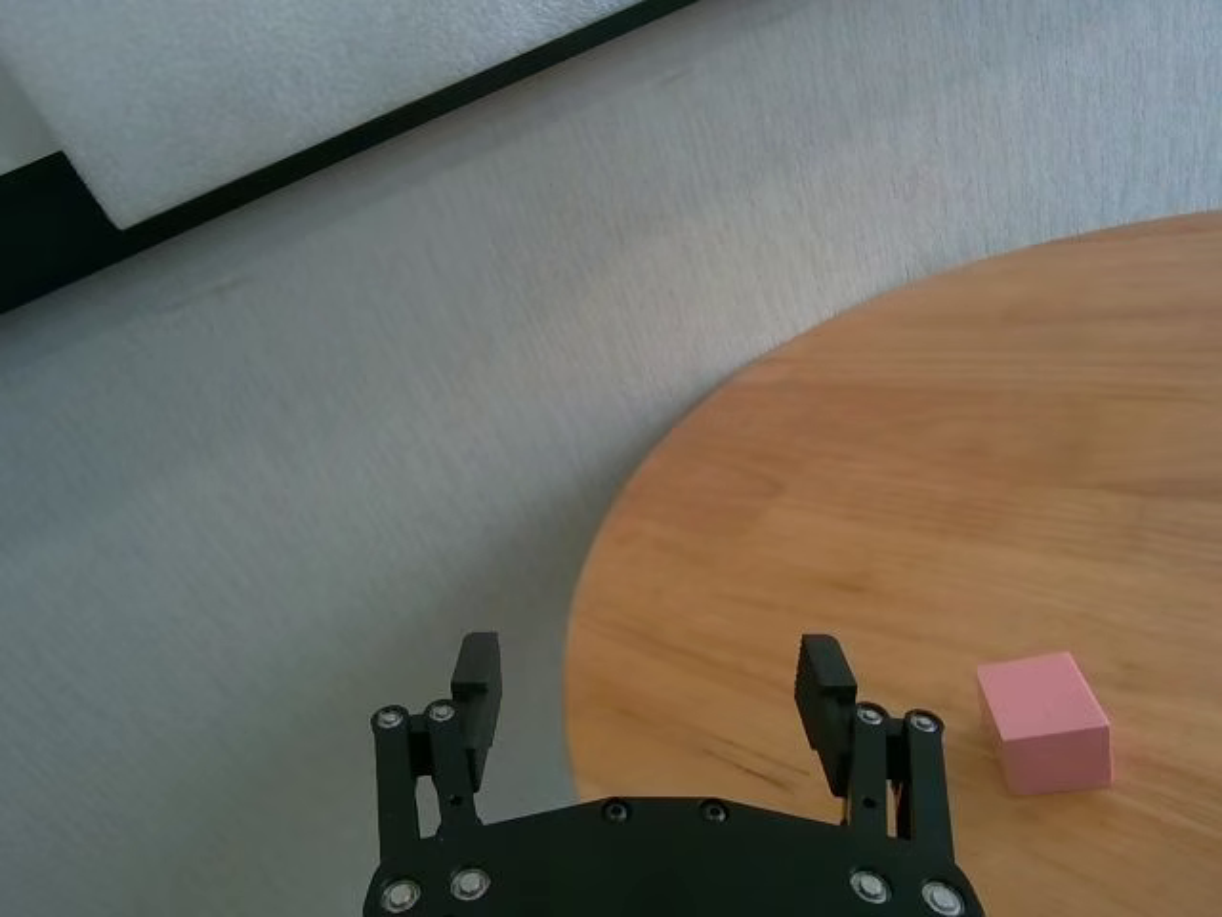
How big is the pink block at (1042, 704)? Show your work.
Real span ≈ 4.1 cm
Edge pixels: (1035, 658), (1056, 790)
Span in the image = √((1056 - 1035)² + (790 - 658)²) = 134 px
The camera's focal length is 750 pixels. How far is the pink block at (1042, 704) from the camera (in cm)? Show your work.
Distance = focal length × real span / span in the image = 750 × 4.1 / 134 = 22.9 cm
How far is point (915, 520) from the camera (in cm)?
36.5
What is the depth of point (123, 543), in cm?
45.8
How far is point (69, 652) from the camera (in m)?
0.471
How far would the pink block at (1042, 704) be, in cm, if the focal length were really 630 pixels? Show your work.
Distance = focal length × real span / span in the image = 630 × 4.1 / 134 = 19.3 cm
